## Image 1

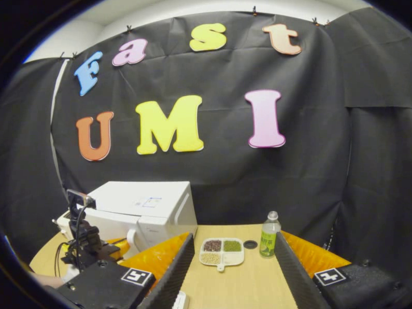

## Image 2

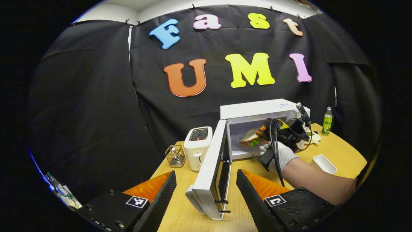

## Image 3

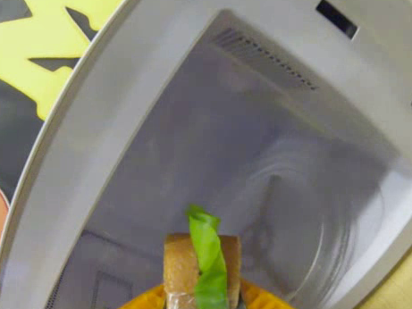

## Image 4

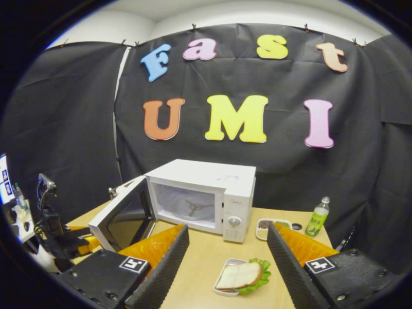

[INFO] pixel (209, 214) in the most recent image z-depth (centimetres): 60
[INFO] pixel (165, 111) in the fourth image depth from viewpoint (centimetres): 99
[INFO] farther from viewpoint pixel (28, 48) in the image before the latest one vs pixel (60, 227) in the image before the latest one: pixel (28, 48) in the image before the latest one
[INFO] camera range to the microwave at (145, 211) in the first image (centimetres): 41
